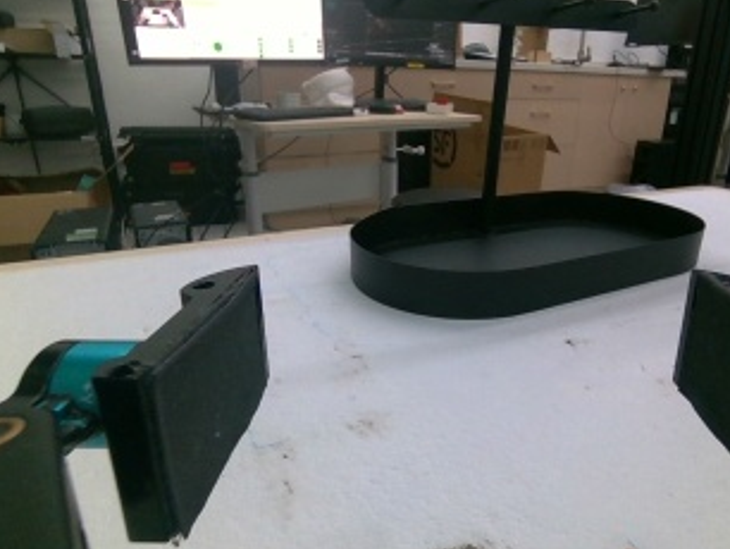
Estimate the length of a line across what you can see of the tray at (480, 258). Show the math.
Actual size ≈ 25.6 cm
Edges: (351, 270), (700, 237)
Apparent size = √((700 − 351)² + (270 − 237)²) = 351 px
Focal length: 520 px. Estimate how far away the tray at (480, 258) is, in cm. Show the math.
Distance from the camera = focal length × actual size / apparent size = 520 × 25.6 / 351 = 37.9 cm
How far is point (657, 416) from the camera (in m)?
0.23
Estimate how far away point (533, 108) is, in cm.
263.3
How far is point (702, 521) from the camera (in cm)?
17.1
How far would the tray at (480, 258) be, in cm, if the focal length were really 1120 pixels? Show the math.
Distance from the camera = focal length × actual size / apparent size = 1120 × 25.6 / 351 = 81.7 cm
